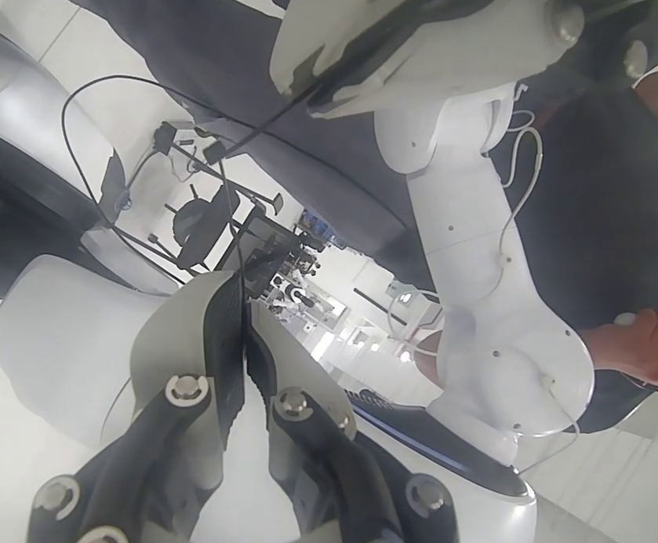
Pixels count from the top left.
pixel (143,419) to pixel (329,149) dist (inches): 20.7
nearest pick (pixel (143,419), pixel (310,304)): pixel (143,419)
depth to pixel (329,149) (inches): 22.0
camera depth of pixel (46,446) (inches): 79.1
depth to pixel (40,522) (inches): 2.1
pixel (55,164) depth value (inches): 27.2
